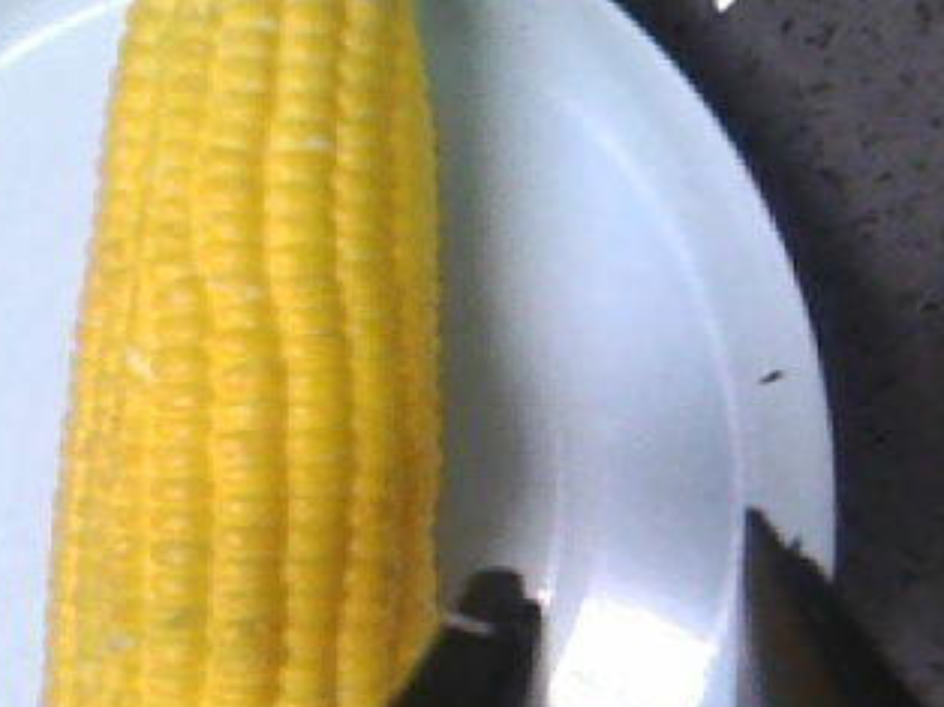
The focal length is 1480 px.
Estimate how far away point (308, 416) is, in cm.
17.8
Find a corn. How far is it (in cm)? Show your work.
Position in the image: (242, 573)
Edge pixels: (76, 364), (436, 390)
Apparent size = √((436 - 76)² + (390 - 364)²) = 361 px
Real size ≈ 4.5 cm
Distance from the camera = focal length × real size / apparent size = 1480 × 4.5 / 361 = 18.4 cm
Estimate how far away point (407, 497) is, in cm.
18.6
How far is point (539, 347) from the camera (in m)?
0.217
